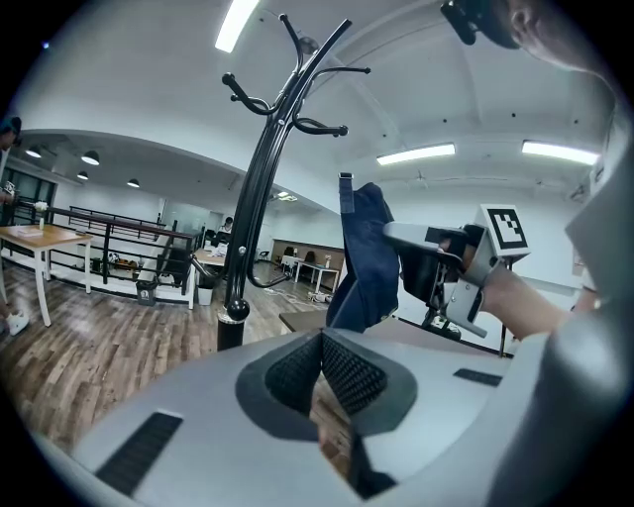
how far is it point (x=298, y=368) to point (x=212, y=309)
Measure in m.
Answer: Taking depth into account, point (x=298, y=368) and point (x=212, y=309) are 2.43 m apart.
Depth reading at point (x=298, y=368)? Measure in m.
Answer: Relative to the camera, point (x=298, y=368) sits at a depth of 0.08 m.
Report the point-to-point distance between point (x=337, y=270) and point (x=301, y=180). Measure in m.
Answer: In the real scene, point (x=337, y=270) and point (x=301, y=180) are separated by 2.69 m, point to point.
